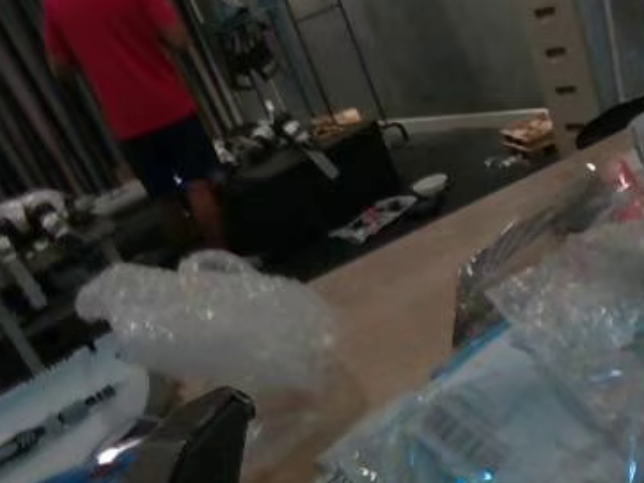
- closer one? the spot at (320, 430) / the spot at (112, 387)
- the spot at (320, 430)
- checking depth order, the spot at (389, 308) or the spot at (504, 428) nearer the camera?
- the spot at (504, 428)
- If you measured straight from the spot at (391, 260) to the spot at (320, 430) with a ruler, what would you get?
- around 240 millimetres
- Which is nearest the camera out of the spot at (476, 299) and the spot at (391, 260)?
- the spot at (476, 299)
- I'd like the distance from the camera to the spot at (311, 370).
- around 428 millimetres
